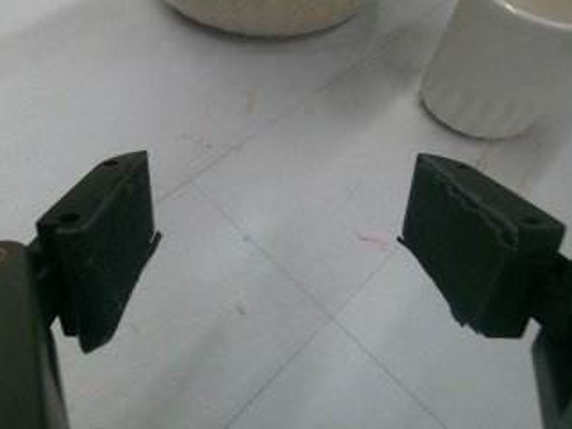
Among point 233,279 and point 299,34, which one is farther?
point 299,34

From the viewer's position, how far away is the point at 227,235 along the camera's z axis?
0.175 metres

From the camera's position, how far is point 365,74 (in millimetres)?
240

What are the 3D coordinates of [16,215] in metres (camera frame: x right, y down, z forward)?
(-0.124, 0.000, 0.168)

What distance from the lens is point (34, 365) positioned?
4.9 centimetres

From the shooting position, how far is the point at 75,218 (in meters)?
0.074

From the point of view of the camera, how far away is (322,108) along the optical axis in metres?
0.222

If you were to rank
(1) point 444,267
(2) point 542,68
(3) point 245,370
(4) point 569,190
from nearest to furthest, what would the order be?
(1) point 444,267, (3) point 245,370, (2) point 542,68, (4) point 569,190

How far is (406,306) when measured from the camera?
0.166 metres

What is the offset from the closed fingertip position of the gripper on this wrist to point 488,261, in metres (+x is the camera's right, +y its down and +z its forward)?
(0.046, 0.014, -0.024)

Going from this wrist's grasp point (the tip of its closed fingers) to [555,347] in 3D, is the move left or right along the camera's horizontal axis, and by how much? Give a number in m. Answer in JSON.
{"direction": "right", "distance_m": 0.053}

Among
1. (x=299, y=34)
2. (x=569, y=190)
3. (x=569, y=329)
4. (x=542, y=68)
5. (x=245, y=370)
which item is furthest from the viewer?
(x=299, y=34)

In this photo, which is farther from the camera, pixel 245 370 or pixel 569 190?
pixel 569 190

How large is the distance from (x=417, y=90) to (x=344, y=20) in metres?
0.066

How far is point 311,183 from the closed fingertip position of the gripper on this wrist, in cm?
9.0

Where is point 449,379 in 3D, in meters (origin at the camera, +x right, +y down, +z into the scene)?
(0.062, 0.063, 0.153)

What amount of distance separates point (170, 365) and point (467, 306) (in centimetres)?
10.6

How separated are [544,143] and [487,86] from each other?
61mm

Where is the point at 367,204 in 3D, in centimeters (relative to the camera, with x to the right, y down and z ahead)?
(3.9, -0.5, 19.1)

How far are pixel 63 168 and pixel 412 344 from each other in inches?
7.01

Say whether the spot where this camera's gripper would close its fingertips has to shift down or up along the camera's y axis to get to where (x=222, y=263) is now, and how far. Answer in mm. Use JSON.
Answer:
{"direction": "down", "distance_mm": 26}

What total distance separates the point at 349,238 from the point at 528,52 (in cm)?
10.8

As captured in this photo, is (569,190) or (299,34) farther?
(299,34)

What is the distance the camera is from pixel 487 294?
0.278ft

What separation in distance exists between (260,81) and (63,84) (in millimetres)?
114

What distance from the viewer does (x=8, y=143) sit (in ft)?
0.615

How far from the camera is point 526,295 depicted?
84 millimetres
